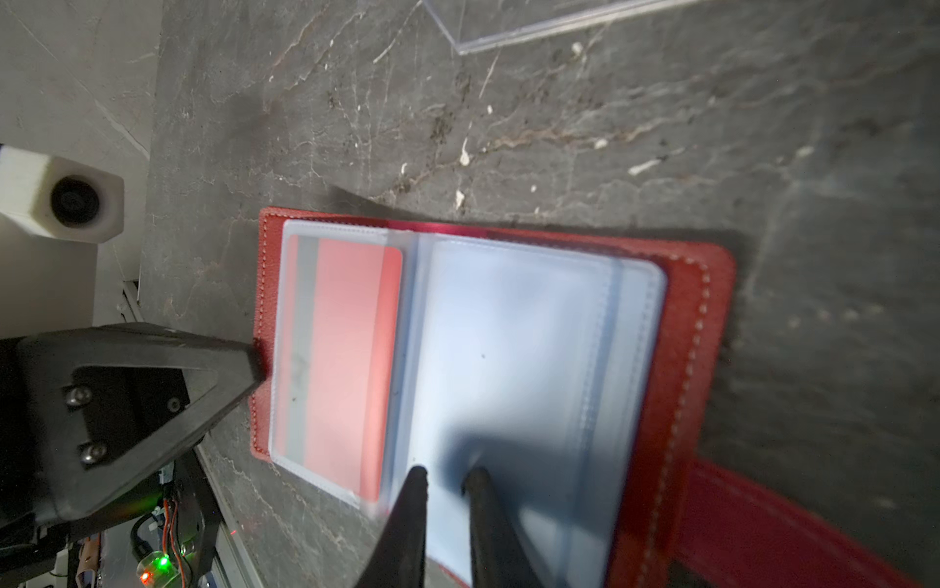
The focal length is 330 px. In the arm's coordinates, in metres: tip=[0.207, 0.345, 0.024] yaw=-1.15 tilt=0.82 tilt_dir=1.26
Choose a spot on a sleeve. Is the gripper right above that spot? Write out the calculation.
Sleeve: at (508, 331)
Spot straight below the gripper: (453, 477)
Error right in the image ≈ 0.019 m
Error up in the image ≈ 0.041 m
Image right, in the arm's axes = (cos(yaw), sin(yaw)) = (cos(-1.15), sin(-1.15)) = (0.408, -0.913)
Image up, in the arm's axes = (-sin(yaw), cos(yaw)) = (0.913, 0.408)
Move = error right × image right + error up × image up = 0.019 × (0.408, -0.913) + 0.041 × (0.913, 0.408) = (0.045, -0.001) m
Target = tip + move = (0.207, 0.345) + (0.045, -0.001) = (0.252, 0.344) m
Length of the move = √(0.045² + (-0.001)²) = 0.045 m
Lined up (within 0.02 m)? 0.045 ≥ 0.02, so no
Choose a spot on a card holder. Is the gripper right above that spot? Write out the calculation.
Card holder: at (682, 356)
Spot straight below the gripper: (453, 477)
Error right in the image ≈ 0.056 m
Error up in the image ≈ 0.036 m
Image right, in the arm's axes = (cos(yaw), sin(yaw)) = (cos(-1.15), sin(-1.15)) = (0.408, -0.913)
Image up, in the arm's axes = (-sin(yaw), cos(yaw)) = (0.913, 0.408)
Move = error right × image right + error up × image up = 0.056 × (0.408, -0.913) + 0.036 × (0.913, 0.408) = (0.056, -0.036) m
Target = tip + move = (0.207, 0.345) + (0.056, -0.036) = (0.263, 0.309) m
Length of the move = √(0.056² + (-0.036)²) = 0.067 m
Lined up (within 0.02 m)? 0.067 ≥ 0.02, so no
